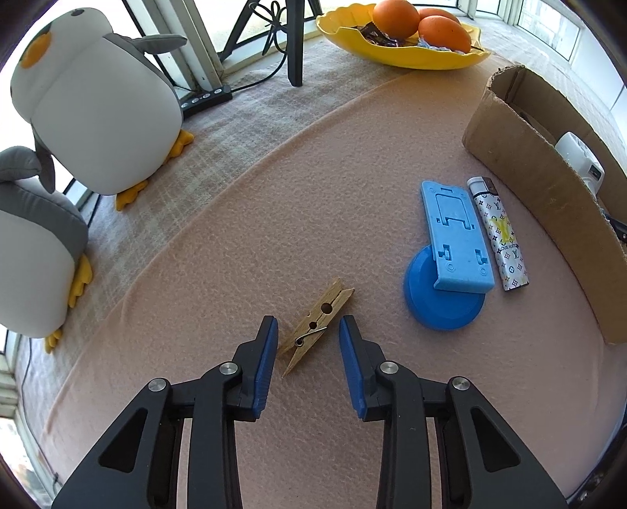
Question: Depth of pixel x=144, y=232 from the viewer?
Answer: 16.6 cm

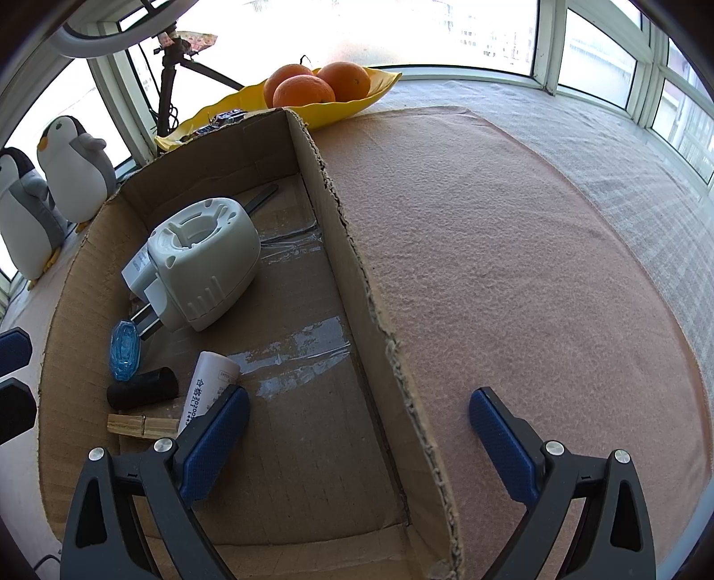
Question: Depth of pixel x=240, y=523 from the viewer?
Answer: 8.5 cm

